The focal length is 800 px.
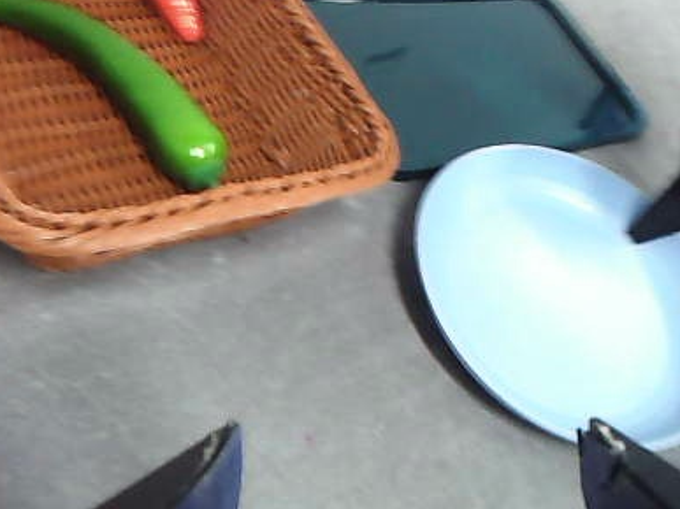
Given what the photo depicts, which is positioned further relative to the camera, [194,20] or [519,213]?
[519,213]

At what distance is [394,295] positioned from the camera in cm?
42.0

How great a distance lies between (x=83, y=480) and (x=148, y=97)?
0.574 feet

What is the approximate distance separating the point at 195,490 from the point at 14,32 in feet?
1.214

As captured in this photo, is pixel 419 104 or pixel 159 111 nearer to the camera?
pixel 159 111

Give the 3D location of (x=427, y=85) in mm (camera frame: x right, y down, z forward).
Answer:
(59, -113, 533)

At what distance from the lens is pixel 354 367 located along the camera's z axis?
1.261ft

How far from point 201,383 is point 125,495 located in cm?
25.1

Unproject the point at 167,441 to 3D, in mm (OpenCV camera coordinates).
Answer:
(-70, 77, 332)

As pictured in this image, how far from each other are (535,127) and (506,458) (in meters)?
0.258

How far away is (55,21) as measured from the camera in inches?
15.89

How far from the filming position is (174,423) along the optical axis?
1.108ft

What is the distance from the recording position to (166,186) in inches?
15.56

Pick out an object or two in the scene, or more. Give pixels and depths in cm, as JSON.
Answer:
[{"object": "pepper", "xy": [94, 58], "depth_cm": 39.8}, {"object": "basket", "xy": [50, 225], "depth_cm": 29.8}]

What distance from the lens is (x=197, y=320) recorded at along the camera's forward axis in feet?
1.214

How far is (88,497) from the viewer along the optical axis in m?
0.309

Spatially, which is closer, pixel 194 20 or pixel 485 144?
pixel 194 20

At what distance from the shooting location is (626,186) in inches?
20.26
